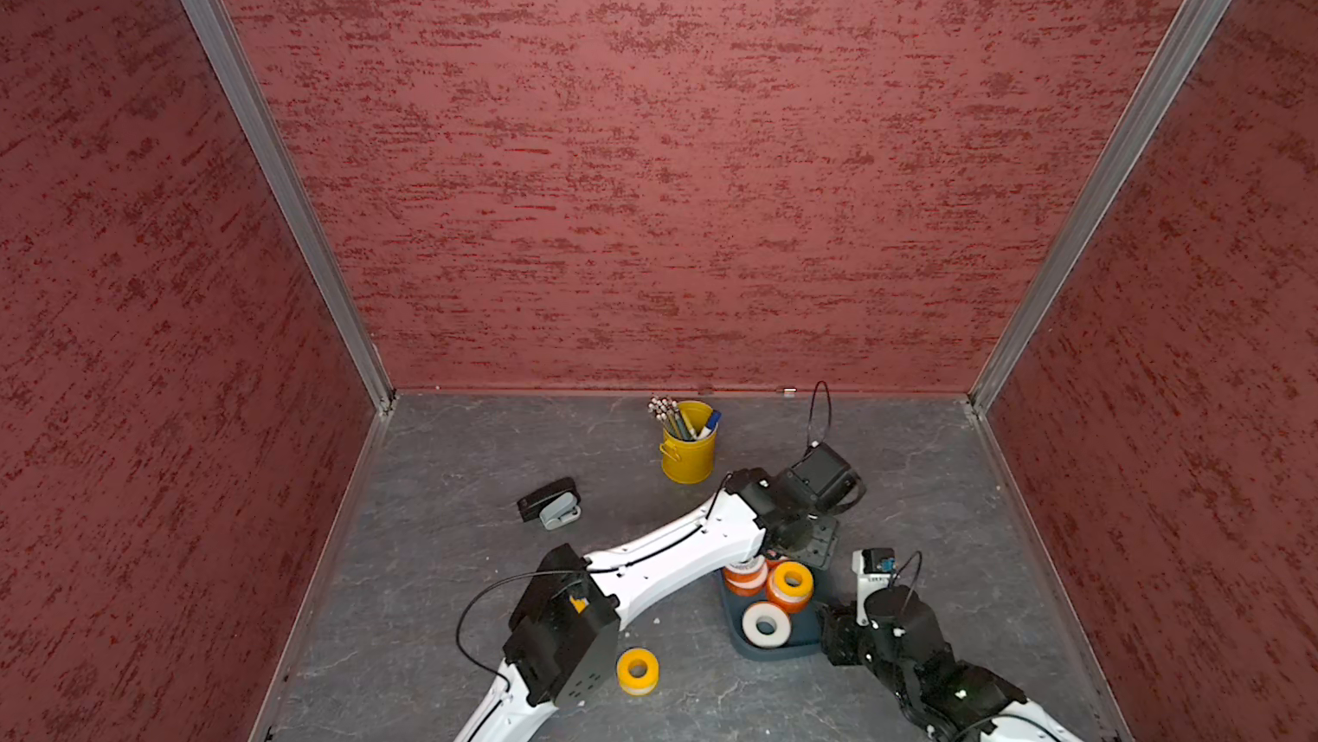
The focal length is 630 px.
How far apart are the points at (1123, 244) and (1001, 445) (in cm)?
42.8
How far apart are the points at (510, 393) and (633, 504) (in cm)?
36.5
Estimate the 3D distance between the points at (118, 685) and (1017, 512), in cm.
129.8
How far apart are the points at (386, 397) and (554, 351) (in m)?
0.363
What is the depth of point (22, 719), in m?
0.561
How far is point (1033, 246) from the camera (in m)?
1.018
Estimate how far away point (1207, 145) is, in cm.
76.9
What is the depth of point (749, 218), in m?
0.978
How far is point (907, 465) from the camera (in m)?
1.133
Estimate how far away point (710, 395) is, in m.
1.257
